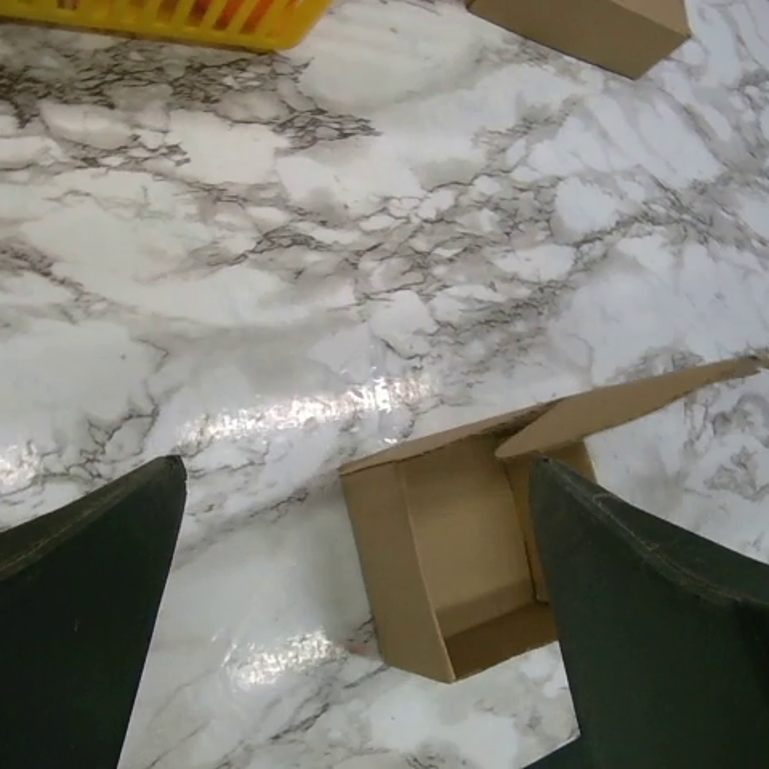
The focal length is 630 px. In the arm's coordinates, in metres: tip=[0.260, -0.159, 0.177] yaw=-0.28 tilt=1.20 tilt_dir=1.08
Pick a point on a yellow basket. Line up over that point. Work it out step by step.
Yellow basket: at (265, 24)
Going straight down, the gripper lands at: (199, 518)
Gap right in the image ≈ 0.005 m
Gap up in the image ≈ 0.249 m
Image right, in the arm's axes = (cos(yaw), sin(yaw)) = (cos(-0.28), sin(-0.28)) = (0.961, -0.276)
Image up, in the arm's axes = (-sin(yaw), cos(yaw)) = (0.276, 0.961)
Move = gap right × image right + gap up × image up = 0.005 × (0.961, -0.276) + 0.249 × (0.276, 0.961) = (0.074, 0.238) m
New position = tip + move = (0.260, -0.159) + (0.074, 0.238) = (0.334, 0.079) m
Distance to move = √(0.074² + 0.238²) = 0.249 m
Lined up before moving (within 0.02 m)? 0.249 ≥ 0.02, so no
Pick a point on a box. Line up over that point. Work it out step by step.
Box: at (438, 505)
Going straight down, the gripper lands at: (199, 518)
Gap right in the image ≈ 0.129 m
Gap up in the image ≈ 0.012 m
Image right, in the arm's axes = (cos(yaw), sin(yaw)) = (cos(-0.28), sin(-0.28)) = (0.961, -0.276)
Image up, in the arm's axes = (-sin(yaw), cos(yaw)) = (0.276, 0.961)
Move = gap right × image right + gap up × image up = 0.129 × (0.961, -0.276) + 0.012 × (0.276, 0.961) = (0.127, -0.024) m
New position = tip + move = (0.260, -0.159) + (0.127, -0.024) = (0.387, -0.183) m
Distance to move = √(0.127² + (-0.024)²) = 0.129 m
Lined up before moving (within 0.02 m)? 0.129 ≥ 0.02, so no
